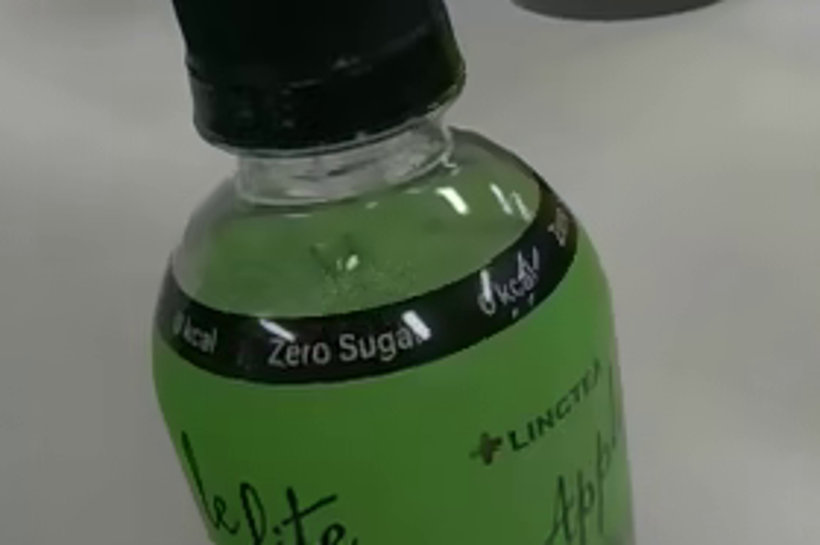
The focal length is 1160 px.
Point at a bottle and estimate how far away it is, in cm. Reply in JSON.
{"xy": [393, 397], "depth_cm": 13.3}
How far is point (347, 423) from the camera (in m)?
0.133
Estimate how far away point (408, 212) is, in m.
0.136
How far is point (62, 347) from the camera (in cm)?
44.2
